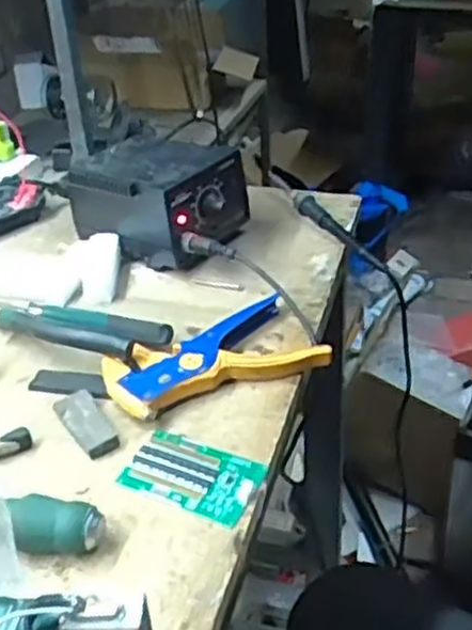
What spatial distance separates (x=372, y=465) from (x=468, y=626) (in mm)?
680

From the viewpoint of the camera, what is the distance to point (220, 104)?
147.4 cm

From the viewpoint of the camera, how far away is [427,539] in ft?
4.25

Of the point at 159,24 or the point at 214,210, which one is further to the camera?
the point at 159,24

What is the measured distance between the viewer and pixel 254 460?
0.53 meters

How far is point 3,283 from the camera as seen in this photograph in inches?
28.41

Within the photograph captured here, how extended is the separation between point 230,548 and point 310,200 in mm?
412

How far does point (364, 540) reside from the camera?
131.2 cm

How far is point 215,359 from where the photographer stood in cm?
59.6

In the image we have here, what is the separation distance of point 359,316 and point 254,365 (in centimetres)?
126.7

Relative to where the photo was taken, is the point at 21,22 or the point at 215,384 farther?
the point at 21,22

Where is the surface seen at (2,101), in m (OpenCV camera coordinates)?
(-0.451, -0.412, 1.467)

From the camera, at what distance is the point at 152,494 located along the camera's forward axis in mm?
509

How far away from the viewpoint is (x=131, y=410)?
559 millimetres

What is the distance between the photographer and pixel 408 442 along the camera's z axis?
1.27 m

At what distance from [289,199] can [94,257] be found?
0.725ft

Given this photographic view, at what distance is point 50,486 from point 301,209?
39.9 centimetres

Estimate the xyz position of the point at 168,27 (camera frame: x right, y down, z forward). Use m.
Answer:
(-0.115, -0.486, 1.260)

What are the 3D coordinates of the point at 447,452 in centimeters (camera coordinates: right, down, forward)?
(34.6, 22.3, 124.8)

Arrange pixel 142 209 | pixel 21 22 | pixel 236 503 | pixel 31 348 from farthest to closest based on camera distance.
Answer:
pixel 21 22 > pixel 142 209 > pixel 31 348 > pixel 236 503

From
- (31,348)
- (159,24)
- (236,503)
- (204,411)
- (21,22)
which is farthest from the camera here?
(21,22)

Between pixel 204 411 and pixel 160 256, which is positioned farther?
pixel 160 256

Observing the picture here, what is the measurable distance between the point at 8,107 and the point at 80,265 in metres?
0.89
